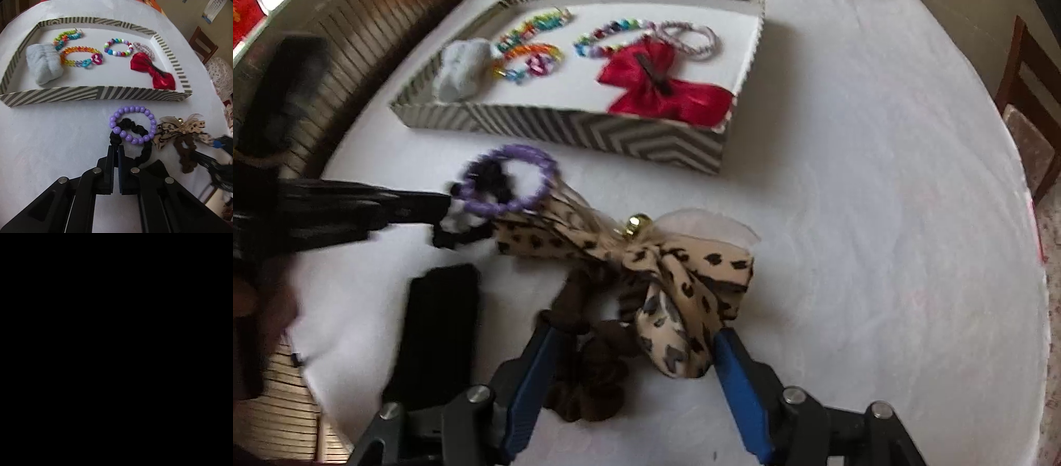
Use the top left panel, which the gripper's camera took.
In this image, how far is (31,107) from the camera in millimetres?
123

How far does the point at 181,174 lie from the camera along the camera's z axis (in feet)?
0.518

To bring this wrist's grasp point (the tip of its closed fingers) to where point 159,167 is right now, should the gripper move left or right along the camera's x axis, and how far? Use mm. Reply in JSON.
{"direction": "right", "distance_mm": 59}

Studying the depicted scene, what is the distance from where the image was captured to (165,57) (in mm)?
236

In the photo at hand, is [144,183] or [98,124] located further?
[98,124]

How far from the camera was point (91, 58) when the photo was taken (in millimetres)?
179

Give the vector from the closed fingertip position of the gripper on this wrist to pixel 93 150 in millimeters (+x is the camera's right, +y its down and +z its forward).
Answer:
(-29, 4, 3)

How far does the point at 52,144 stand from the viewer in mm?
119

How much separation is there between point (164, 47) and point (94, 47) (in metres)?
0.184

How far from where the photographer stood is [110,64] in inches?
7.35

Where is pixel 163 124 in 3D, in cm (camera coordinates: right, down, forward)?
(7.4, 1.3, 16.4)

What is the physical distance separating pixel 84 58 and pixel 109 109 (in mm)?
107

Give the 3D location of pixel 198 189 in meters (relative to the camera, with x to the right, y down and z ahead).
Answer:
(0.190, 0.167, 0.158)

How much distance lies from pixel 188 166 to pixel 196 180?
0.256 ft

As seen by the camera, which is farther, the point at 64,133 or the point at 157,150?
the point at 157,150

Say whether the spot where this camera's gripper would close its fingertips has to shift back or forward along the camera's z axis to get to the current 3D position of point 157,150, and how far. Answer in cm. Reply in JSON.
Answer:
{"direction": "forward", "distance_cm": 2.9}

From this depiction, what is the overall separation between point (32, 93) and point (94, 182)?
0.117m

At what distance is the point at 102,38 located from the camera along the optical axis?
0.210 m

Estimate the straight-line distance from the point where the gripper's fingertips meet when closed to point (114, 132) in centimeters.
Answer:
2.1

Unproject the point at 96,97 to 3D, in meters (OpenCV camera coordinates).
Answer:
(-0.026, -0.026, 0.147)

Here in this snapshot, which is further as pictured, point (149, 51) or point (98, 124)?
point (149, 51)

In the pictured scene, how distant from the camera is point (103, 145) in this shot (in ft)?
0.454

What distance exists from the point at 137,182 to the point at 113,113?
10.6 centimetres

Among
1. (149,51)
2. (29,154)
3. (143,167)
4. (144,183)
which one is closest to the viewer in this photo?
(144,183)

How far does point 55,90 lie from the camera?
0.110 meters

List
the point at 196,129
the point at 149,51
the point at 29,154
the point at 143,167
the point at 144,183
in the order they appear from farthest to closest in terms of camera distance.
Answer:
1. the point at 149,51
2. the point at 196,129
3. the point at 143,167
4. the point at 29,154
5. the point at 144,183

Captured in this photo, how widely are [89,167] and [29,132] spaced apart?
9.4 cm
